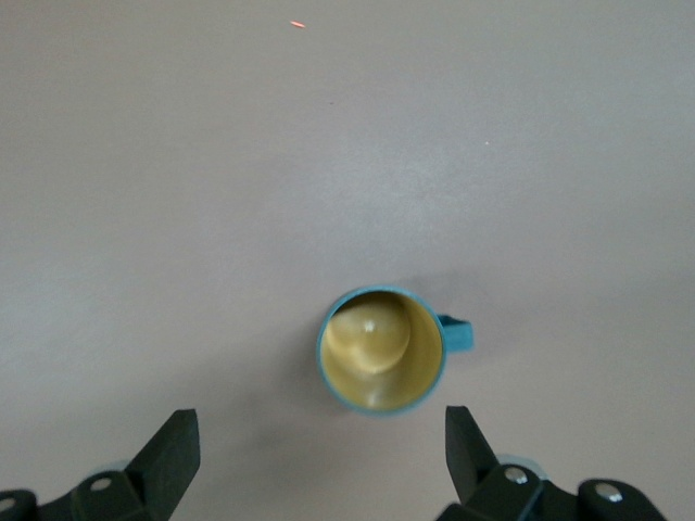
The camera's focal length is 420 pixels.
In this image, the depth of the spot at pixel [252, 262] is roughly 35.9 centimetres.
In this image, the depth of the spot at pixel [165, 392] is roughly 35.6 centimetres.
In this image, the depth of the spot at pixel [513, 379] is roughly 36.3 centimetres.
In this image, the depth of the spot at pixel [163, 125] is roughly 35.9 centimetres.
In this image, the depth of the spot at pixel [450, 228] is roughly 36.4 centimetres.
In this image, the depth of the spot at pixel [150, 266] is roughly 35.7 centimetres.
